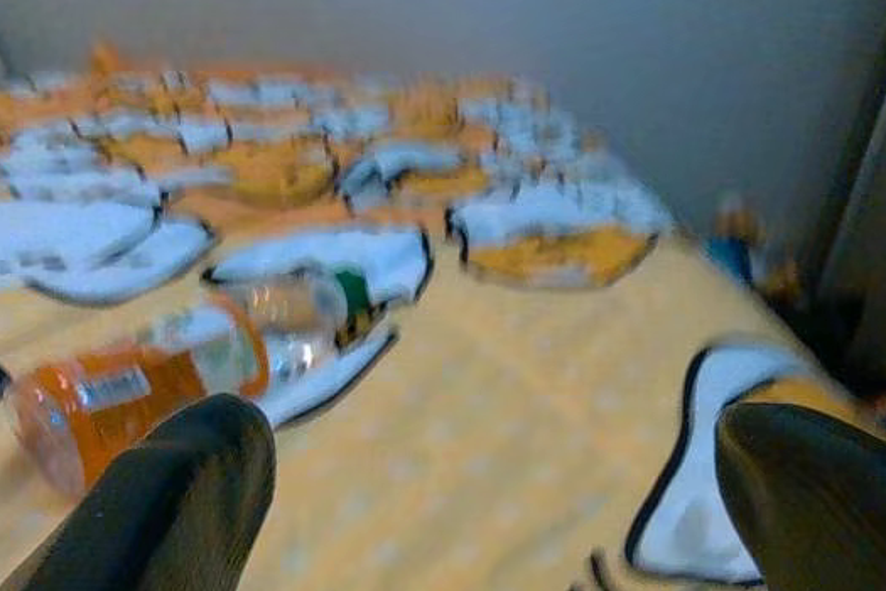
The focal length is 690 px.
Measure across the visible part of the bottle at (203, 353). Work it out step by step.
Physical size ≈ 18.1 cm
Opposite edges: (25, 449), (348, 276)
Apparent size = √((348 − 25)² + (449 − 276)²) = 366 px
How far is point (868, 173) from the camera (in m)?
1.231
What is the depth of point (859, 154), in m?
1.247
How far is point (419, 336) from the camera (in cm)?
35.6
